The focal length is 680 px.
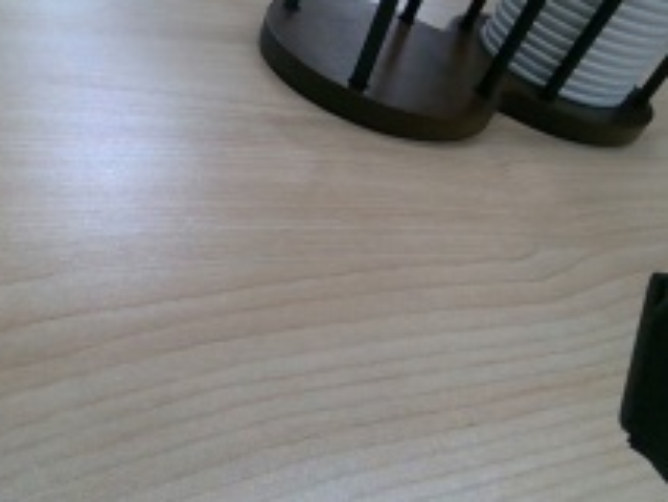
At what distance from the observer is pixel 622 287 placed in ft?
0.825

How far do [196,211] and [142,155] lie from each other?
0.029 meters

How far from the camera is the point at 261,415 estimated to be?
0.151 meters

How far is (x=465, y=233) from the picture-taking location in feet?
0.790

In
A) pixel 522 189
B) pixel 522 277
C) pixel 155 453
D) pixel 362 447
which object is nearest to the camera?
pixel 155 453

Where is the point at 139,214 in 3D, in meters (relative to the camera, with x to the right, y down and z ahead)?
(-0.055, -0.010, 0.187)

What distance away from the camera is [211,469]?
0.448 ft

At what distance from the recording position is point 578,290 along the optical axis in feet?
0.784

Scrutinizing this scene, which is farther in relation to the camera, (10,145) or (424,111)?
(424,111)

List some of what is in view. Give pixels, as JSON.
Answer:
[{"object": "holder", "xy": [399, 39]}]

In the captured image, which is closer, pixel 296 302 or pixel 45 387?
pixel 45 387

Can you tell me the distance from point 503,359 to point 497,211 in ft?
0.251

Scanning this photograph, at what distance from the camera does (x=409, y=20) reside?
0.343 metres

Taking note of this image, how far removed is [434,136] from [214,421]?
0.564 feet

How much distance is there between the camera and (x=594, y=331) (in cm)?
22.5

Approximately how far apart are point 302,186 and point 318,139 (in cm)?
3.3

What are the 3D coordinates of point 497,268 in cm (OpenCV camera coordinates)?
(5.1, 0.6, 23.2)

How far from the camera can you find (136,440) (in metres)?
0.134
